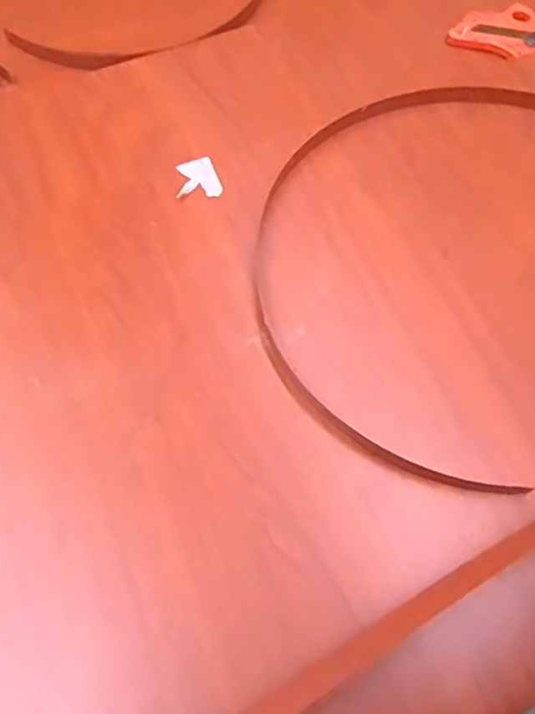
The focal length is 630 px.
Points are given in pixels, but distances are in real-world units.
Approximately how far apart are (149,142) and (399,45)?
33.3cm

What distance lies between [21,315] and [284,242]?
242 millimetres

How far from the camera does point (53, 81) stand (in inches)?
28.69

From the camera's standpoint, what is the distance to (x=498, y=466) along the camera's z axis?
19.50 inches

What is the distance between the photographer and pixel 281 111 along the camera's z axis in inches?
27.57

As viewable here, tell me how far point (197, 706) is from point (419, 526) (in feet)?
0.649

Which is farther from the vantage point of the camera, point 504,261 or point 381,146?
point 381,146

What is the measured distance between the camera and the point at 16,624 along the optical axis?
457 millimetres

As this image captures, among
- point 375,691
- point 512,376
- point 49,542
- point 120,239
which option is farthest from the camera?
point 120,239

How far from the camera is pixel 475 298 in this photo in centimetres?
56.2

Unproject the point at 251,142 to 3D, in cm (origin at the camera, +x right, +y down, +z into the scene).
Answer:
(-1.7, -23.2, 67.1)

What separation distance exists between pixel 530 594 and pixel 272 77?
1.963ft

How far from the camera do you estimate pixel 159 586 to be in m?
0.470

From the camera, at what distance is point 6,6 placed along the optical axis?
31.11 inches

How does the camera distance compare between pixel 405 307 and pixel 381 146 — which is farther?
pixel 381 146

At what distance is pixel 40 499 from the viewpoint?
19.30 inches

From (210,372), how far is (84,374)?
104 millimetres

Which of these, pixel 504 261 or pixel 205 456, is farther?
pixel 504 261

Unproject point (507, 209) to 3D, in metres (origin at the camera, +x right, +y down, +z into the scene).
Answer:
(0.229, -0.142, 0.596)

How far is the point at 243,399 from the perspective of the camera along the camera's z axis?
0.525 meters

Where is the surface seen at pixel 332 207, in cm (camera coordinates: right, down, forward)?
(6.3, -14.5, 60.0)

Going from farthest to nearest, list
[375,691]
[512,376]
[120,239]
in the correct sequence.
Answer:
[120,239], [512,376], [375,691]

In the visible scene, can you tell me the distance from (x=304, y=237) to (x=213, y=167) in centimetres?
12.3
